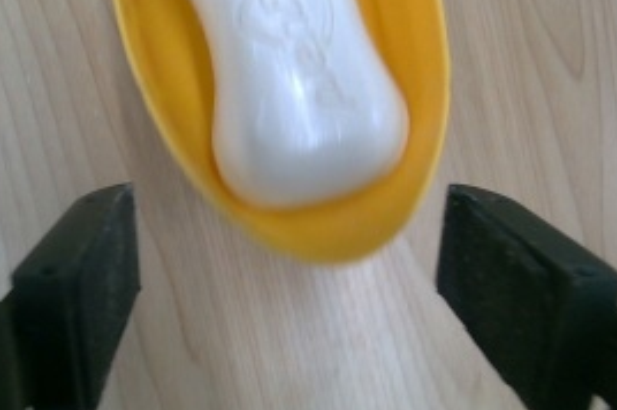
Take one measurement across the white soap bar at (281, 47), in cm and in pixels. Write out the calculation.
True size ≈ 4.1 cm
Edges: (212, 66), (363, 25)
Apparent size = √((363 − 212)² + (66 − 25)²) = 156 px
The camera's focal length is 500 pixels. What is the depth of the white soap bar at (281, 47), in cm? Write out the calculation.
Distance = focal length × true size ÷ apparent size = 500 × 4.1 ÷ 156 = 13.1 cm
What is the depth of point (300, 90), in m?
0.125
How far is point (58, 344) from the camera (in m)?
0.069
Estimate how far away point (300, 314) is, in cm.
17.5
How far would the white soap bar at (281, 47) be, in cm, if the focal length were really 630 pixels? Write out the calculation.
Distance = focal length × true size ÷ apparent size = 630 × 4.1 ÷ 156 = 16.6 cm
